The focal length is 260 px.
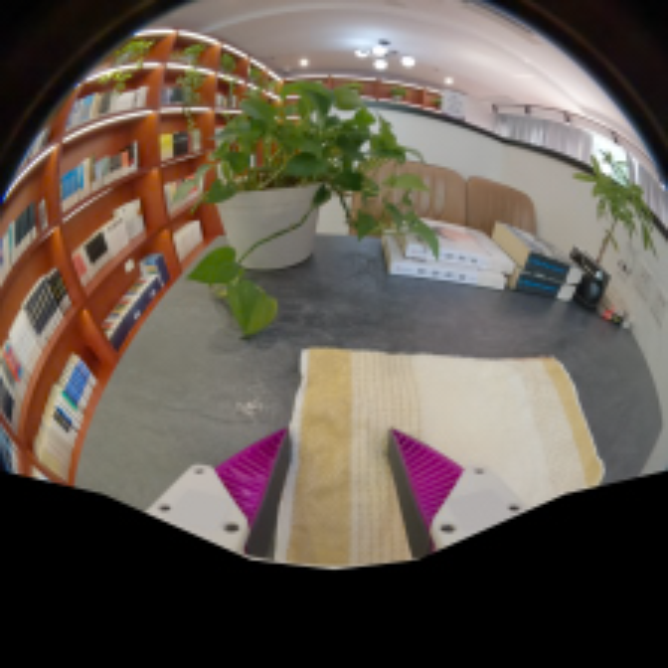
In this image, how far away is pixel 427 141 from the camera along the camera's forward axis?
104.6 cm

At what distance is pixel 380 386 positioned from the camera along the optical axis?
0.738ft

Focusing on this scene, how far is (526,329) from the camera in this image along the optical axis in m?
0.32

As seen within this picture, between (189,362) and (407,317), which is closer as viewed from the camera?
(189,362)

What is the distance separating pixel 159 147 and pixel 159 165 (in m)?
0.13

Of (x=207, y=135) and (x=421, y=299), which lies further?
(x=207, y=135)

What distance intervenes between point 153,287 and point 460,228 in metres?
1.77

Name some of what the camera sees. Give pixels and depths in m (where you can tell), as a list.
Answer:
- towel [448,418]: 0.200 m
- potted plant [293,165]: 0.232 m
- tall wooden bookshelf [105,195]
- grey tabletop [180,374]: 0.239 m

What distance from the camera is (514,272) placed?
381 mm

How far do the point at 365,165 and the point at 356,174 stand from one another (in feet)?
0.06

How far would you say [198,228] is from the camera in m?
1.83

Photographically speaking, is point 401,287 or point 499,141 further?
point 499,141

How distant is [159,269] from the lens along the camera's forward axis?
4.808 feet

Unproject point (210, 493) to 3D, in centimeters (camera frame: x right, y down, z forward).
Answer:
(-4.9, 6.4, 8.0)

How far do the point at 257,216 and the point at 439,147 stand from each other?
1326mm

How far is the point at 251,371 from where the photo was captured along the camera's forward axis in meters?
0.25

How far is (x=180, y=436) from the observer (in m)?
0.19

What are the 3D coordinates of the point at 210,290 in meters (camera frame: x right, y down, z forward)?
(-0.181, -0.062, 0.347)
